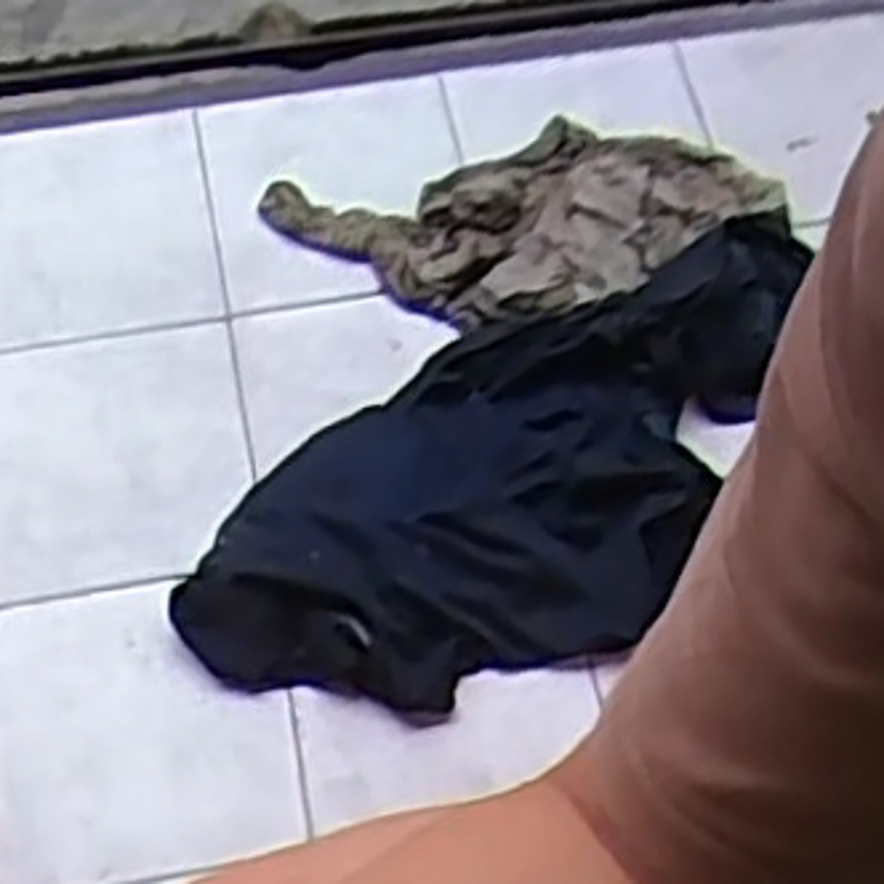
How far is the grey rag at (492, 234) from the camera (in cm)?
119.3
